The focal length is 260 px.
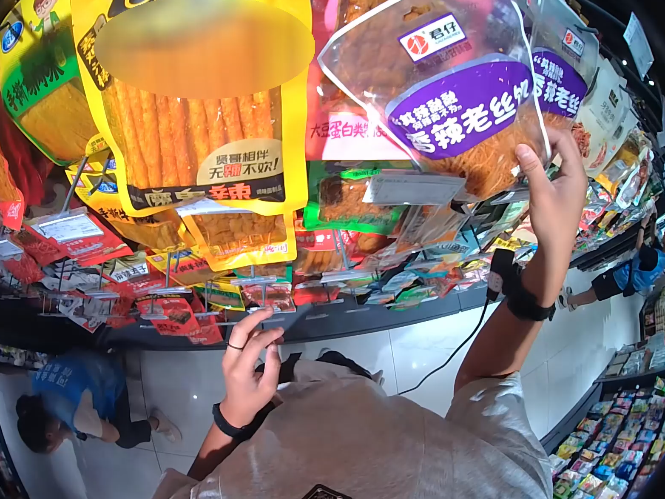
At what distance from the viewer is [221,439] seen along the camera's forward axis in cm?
28.3

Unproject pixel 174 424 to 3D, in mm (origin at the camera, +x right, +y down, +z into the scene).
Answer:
(-903, 1026, 1059)

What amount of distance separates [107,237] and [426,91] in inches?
20.91

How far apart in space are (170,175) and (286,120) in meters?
0.088

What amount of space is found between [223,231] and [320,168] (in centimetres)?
18.1

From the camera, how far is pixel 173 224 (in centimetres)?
35.2

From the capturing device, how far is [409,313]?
135.1 centimetres

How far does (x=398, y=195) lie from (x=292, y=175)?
10.6cm

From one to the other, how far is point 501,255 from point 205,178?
33.2 cm

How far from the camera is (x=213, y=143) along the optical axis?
0.141m

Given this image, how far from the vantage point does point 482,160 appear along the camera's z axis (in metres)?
0.207

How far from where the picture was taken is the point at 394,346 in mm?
1548

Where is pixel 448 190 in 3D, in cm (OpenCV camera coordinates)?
(11.6, -5.8, 23.7)

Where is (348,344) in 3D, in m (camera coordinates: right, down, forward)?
(0.104, 0.577, 1.527)

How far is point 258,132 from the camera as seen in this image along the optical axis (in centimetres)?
14.7

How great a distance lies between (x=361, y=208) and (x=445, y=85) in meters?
0.277

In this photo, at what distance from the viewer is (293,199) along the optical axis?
0.193m

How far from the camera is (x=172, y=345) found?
4.160 feet
